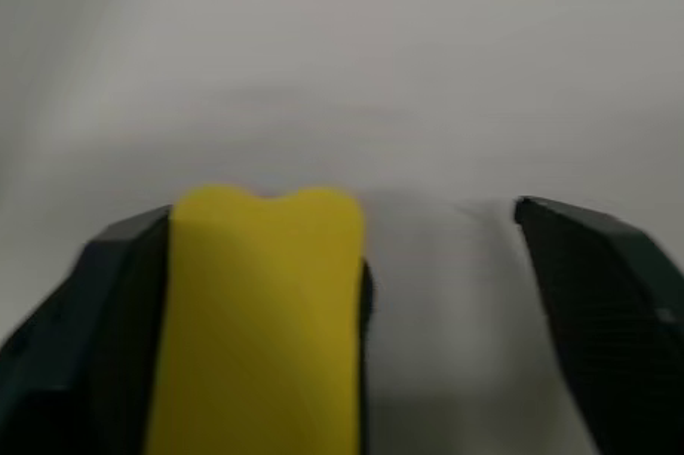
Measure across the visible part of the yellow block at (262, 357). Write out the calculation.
Physical span ≈ 2.9 cm
Opposite edges: (160, 356), (358, 358)
Apparent span = √((358 - 160)² + (358 - 356)²) = 198 px
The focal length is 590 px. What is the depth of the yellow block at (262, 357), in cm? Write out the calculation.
Depth = focal length × physical span / apparent span = 590 × 2.9 / 198 = 8.6 cm
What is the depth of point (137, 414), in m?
0.074
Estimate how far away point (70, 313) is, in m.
0.066
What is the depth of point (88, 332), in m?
0.064
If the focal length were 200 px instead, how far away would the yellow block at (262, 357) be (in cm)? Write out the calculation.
Depth = focal length × physical span / apparent span = 200 × 2.9 / 198 = 2.9 cm
